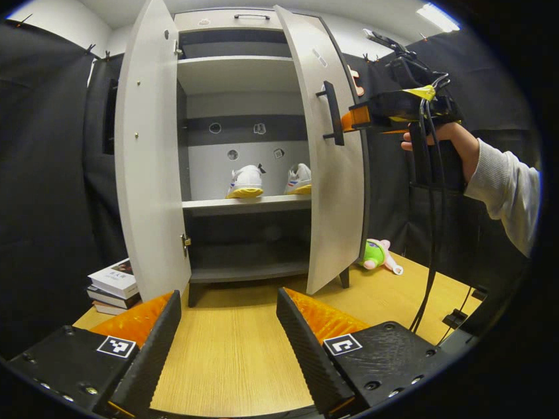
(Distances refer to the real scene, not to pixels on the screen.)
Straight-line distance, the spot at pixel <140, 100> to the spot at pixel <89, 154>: 78.4 cm.
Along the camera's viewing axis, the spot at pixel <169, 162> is 38.7 cm out.
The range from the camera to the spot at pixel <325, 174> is 36.9 cm.
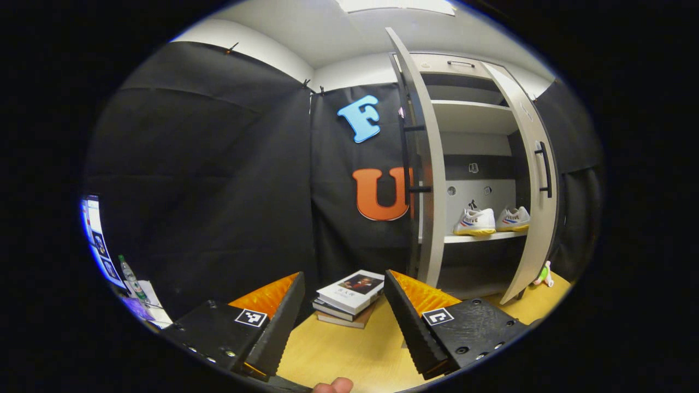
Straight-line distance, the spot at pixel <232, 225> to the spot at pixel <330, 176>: 57.7 cm.
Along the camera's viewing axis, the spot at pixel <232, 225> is 53.0 cm out.
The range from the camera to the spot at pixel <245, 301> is 8.0 cm.
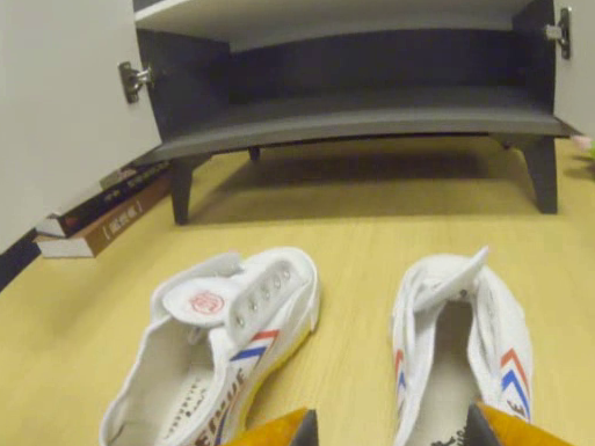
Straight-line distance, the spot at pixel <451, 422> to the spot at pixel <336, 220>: 27.5 cm.
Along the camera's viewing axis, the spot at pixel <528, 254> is 28.4 cm out.
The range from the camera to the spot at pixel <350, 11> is 43.9 cm.
